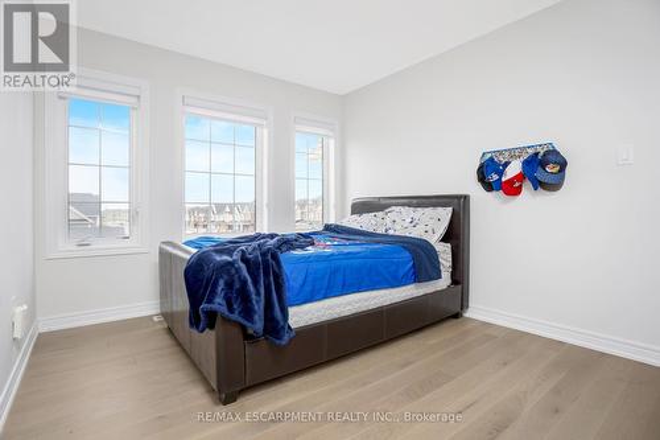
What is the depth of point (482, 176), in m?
2.848
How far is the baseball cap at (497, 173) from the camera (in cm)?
275.0
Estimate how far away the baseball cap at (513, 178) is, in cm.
262.7
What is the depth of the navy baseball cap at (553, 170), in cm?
241.3
